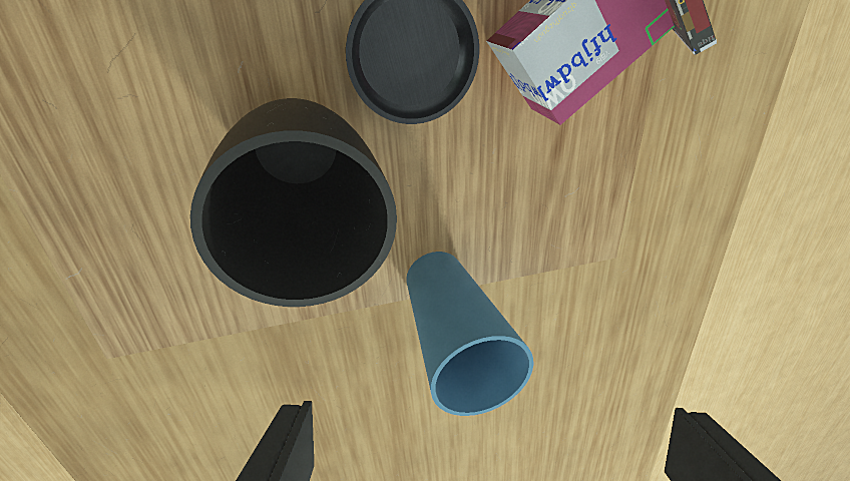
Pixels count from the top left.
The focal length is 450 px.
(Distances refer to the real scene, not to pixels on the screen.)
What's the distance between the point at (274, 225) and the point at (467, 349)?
~0.168 m
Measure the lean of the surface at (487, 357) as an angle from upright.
~5 degrees
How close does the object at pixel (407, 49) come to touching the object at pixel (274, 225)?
~0.019 m
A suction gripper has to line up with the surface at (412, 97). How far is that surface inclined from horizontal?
~0 degrees
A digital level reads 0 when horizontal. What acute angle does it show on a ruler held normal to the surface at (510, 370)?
~5 degrees
